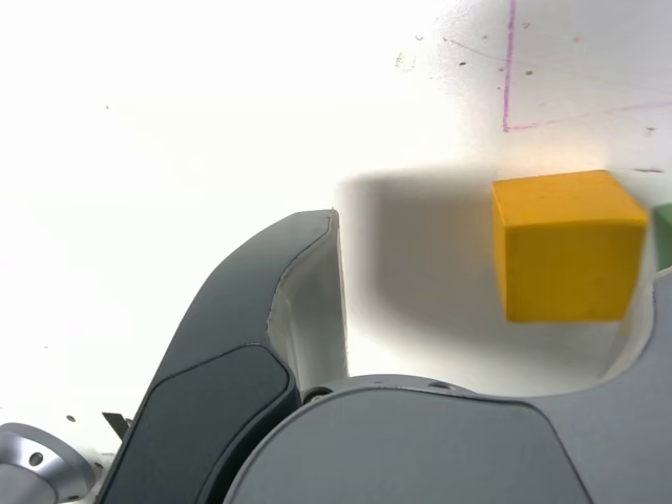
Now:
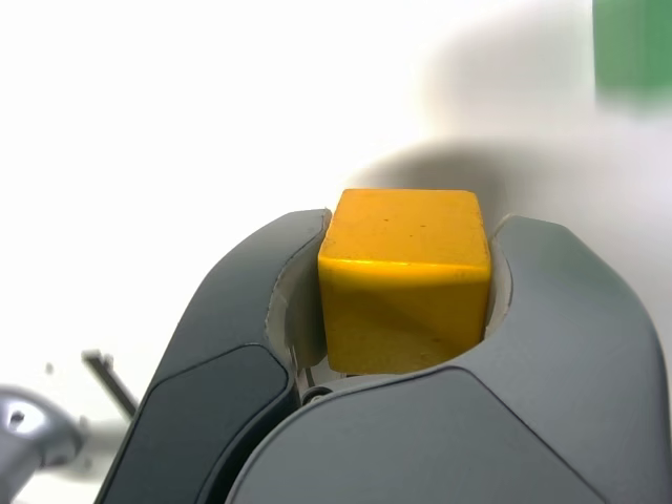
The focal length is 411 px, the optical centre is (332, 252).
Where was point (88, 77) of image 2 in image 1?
[139, 189]
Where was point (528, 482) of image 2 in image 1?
on the gripper
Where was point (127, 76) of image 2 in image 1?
[178, 194]
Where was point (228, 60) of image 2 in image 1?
[284, 198]
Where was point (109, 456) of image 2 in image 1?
hidden
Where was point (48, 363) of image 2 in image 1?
[69, 415]
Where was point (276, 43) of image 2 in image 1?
[337, 191]
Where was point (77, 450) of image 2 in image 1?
[89, 488]
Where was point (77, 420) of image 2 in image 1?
[90, 460]
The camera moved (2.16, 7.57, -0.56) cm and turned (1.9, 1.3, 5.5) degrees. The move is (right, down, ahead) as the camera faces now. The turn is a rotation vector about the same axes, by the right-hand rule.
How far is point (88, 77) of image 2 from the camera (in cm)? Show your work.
In image 1: (139, 189)
Lens distortion: small
With the camera's turn undone = (139, 189) rotated by (-1.9, -1.3, -5.5) degrees = (124, 222)
Disparity in y = 222 - 77 = 145 px
Pixels from centre = 222 - 252 = -30 px
Depth = (focal length · move down - pixels from centre · move ahead) / disparity = (411 · 7.57 - (-30) · (-0.56)) / 145 = (3111.27 - 16.8) / 145 = 3094.47 / 145 = 21.3 cm
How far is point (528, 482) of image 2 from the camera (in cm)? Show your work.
In image 1: it moves with the camera, so can't triangulate
Estimated depth ≈ 4.8 cm
